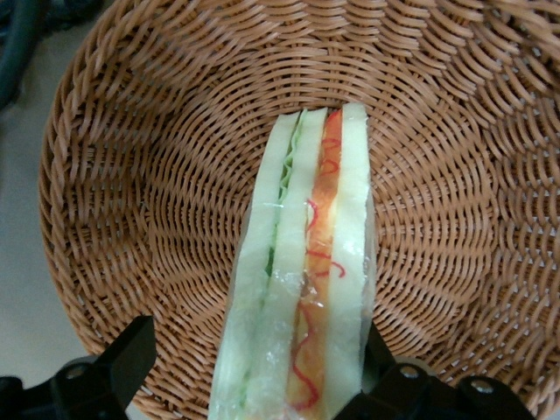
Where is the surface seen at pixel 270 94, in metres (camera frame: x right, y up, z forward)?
(-0.007, 0.068, 0.192)

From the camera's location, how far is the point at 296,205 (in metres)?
0.142

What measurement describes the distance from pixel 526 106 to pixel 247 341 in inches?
6.33

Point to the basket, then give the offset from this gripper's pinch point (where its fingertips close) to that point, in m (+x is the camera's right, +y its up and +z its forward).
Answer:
(157, 175), offset (-0.067, 0.077, 0.052)

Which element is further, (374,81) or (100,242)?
(100,242)

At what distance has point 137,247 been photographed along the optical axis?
8.93 inches

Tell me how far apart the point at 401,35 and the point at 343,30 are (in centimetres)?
2.9

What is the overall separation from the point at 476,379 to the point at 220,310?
0.546 feet

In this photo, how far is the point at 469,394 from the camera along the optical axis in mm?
94

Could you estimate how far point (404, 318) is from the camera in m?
0.213

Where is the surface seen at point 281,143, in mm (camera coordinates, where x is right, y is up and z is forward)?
(0, 33, 158)

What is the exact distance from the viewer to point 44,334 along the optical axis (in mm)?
280

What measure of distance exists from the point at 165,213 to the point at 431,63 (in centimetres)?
17.6

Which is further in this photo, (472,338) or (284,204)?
(472,338)

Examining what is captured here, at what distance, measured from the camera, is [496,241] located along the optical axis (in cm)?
19.2

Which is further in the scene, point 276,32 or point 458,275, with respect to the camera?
point 458,275

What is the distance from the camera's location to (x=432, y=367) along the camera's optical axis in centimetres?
21.1

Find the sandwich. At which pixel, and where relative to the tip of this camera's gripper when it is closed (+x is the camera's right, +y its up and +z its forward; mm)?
(305, 262), offset (21, 33, -30)

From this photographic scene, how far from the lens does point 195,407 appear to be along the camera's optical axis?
0.218 metres
